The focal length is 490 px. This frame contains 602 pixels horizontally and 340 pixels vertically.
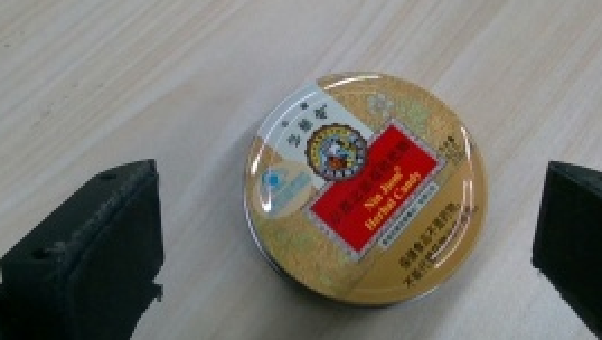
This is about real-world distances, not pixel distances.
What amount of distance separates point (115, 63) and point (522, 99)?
5.89 inches

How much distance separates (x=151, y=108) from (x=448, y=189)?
0.341 feet

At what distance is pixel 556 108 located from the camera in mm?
174

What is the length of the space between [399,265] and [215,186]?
0.066 m

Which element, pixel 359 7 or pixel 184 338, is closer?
pixel 184 338

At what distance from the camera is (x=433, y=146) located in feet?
0.469

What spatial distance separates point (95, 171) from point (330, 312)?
90mm

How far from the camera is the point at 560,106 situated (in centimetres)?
17.5

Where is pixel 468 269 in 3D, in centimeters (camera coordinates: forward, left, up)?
(15.4, -5.3, -3.2)

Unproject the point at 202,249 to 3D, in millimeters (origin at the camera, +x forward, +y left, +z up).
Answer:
(155, 31, -25)

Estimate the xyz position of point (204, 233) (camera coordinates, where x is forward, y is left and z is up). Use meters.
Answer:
(0.156, 0.031, -0.020)

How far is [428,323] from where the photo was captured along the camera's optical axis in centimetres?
14.9

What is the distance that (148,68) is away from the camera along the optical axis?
0.176 metres

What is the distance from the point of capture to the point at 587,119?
173 millimetres

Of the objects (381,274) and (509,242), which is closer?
(381,274)

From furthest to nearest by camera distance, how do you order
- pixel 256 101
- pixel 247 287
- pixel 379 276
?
pixel 256 101 > pixel 247 287 > pixel 379 276

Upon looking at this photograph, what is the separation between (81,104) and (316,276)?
10.5cm

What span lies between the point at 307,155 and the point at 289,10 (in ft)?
0.243

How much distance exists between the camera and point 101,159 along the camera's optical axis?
0.537 feet

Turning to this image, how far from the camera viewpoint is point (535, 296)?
5.98 inches

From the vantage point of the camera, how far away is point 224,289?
0.150m

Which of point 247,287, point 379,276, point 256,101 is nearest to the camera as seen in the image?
point 379,276
